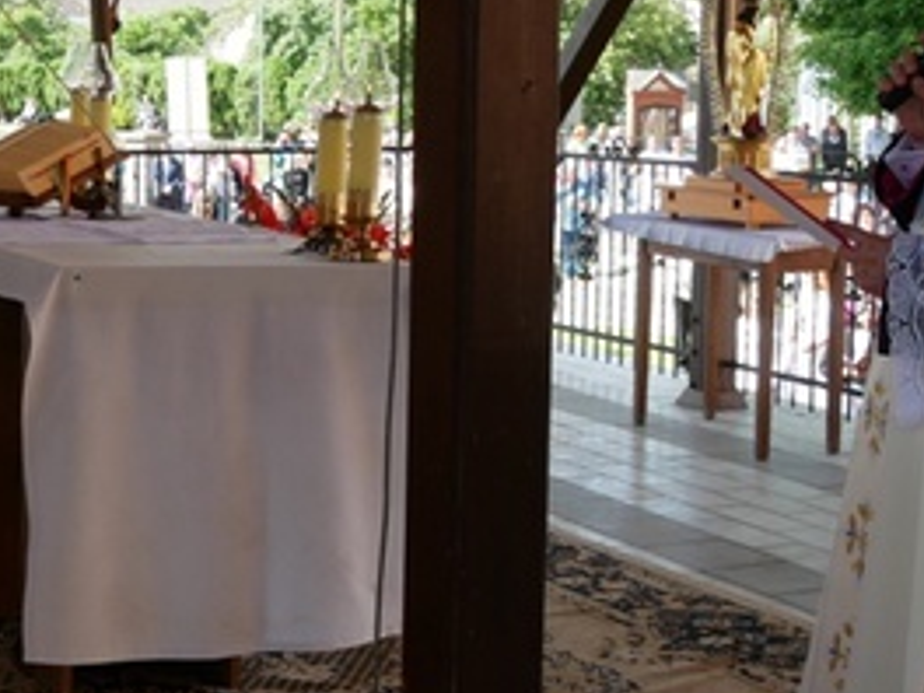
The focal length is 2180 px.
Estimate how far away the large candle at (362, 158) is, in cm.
493.0
